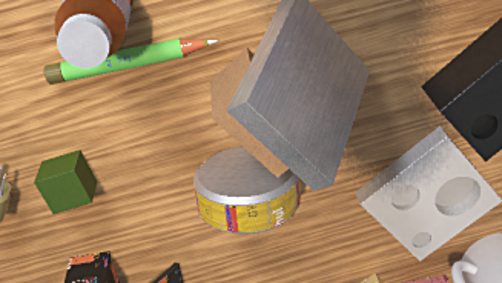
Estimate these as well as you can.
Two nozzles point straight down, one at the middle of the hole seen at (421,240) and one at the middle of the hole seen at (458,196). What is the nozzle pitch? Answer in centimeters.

5.6 cm

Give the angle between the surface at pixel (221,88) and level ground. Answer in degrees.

90°

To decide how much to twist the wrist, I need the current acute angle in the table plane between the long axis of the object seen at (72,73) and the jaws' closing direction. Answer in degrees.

10°

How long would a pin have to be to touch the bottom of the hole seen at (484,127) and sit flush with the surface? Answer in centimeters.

0.8 cm

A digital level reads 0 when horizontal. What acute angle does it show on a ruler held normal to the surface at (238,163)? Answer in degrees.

0°

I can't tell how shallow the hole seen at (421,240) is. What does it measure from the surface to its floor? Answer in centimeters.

0.5 cm

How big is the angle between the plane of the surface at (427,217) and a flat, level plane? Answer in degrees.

0°

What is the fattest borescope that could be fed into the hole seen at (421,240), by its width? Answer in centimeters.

2.0 cm

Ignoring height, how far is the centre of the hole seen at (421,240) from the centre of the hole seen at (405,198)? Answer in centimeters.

5.5 cm

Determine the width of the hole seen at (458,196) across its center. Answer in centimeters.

4.4 cm

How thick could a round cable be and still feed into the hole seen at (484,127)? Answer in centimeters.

2.3 cm

